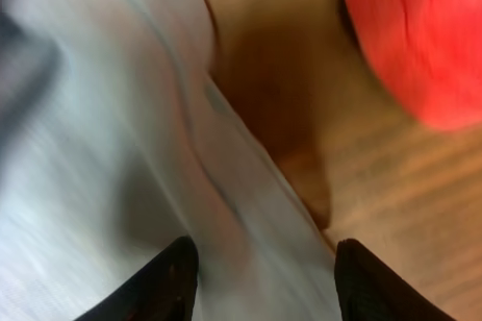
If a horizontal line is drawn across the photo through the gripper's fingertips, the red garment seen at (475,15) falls above it.
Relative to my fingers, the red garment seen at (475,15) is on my right.
